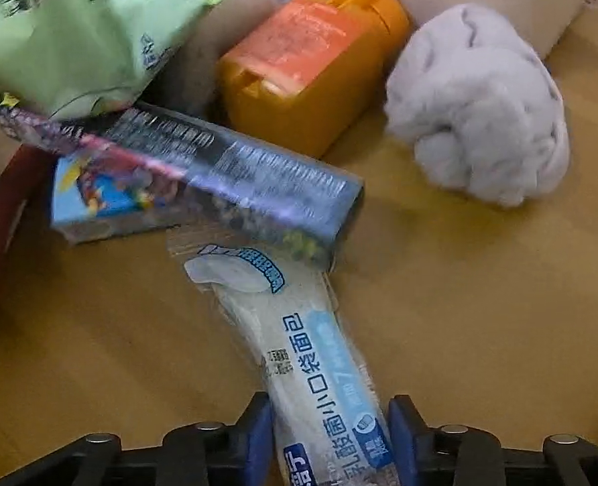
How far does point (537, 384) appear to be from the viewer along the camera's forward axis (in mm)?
162

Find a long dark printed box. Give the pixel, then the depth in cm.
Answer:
[202,163], 15.4 cm

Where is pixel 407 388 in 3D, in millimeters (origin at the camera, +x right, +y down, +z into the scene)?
(38, 51, 167)

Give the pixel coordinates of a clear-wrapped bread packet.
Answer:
(296, 344)

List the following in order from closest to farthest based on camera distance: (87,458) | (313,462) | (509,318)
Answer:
(87,458) → (313,462) → (509,318)

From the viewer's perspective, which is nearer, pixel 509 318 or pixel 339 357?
pixel 339 357

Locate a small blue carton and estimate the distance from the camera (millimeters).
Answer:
(95,204), 179 millimeters

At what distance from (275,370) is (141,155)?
8.3cm

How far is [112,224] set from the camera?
188mm

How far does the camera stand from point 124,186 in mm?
175

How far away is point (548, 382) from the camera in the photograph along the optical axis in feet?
0.529

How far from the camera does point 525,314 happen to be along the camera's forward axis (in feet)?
0.566

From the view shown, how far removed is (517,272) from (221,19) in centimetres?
14.7

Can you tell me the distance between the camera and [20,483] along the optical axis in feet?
0.224

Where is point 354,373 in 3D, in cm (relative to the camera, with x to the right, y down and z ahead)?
(1.5, 3.5, 12.9)

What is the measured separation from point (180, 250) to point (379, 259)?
0.077 m

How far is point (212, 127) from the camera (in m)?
0.161

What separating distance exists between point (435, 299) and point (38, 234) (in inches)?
6.86

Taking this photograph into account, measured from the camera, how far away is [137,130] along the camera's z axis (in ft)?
0.532

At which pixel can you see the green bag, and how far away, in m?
(82, 9), 0.141 m

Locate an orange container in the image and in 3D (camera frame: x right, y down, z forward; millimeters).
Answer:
(310, 70), at (3, -59, 163)

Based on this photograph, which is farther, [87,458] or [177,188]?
[177,188]
